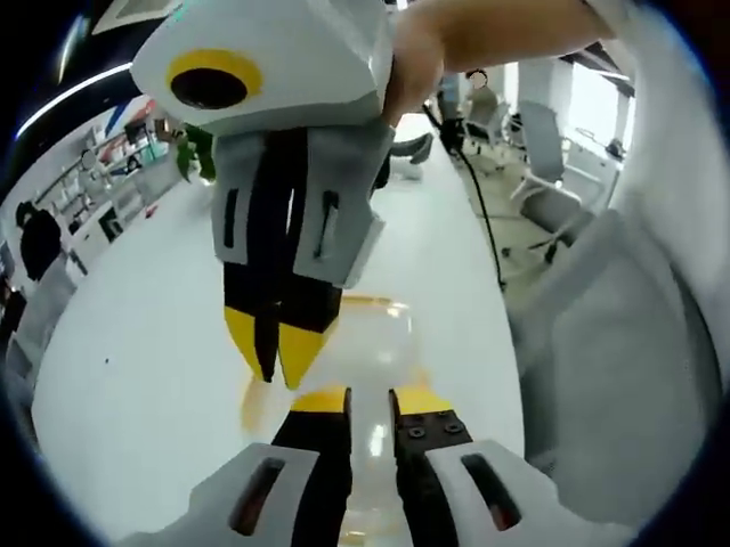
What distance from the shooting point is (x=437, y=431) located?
70 mm

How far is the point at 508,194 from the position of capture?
2.064m

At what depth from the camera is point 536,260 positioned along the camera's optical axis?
1363 mm

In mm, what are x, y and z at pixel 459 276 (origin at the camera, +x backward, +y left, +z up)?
(-302, -114, -3)

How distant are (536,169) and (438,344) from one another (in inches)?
42.74

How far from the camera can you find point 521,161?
2.895 metres

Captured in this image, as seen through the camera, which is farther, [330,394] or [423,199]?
[423,199]

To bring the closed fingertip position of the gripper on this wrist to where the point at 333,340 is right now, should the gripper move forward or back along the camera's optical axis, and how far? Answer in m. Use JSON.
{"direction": "forward", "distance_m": 0.123}

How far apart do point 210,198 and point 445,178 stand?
2.140ft

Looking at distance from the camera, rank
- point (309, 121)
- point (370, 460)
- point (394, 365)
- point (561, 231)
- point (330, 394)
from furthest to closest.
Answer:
1. point (561, 231)
2. point (394, 365)
3. point (370, 460)
4. point (330, 394)
5. point (309, 121)

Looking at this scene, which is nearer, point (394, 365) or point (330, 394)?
point (330, 394)

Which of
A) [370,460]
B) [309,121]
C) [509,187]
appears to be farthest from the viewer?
[509,187]

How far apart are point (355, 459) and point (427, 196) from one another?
45.3 centimetres

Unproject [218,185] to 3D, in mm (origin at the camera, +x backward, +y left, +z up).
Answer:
(-89, 70, 41)

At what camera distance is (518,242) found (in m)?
1.520

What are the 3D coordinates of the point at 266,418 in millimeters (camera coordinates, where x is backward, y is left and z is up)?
(-183, 99, -136)

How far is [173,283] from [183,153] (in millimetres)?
340

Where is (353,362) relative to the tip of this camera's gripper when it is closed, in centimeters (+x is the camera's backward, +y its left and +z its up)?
(-10.2, 1.5, -3.6)

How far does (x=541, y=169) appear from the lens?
85.8cm

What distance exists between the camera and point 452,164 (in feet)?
1.996

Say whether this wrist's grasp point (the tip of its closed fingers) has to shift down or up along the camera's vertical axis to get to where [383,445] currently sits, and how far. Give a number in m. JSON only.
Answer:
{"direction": "down", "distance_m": 0.093}

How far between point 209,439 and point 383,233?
366mm

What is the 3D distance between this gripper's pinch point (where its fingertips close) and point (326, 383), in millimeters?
108

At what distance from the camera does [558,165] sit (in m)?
0.874

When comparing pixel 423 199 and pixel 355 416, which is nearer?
pixel 355 416

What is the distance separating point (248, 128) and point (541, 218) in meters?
1.211

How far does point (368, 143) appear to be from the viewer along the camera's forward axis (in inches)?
2.85
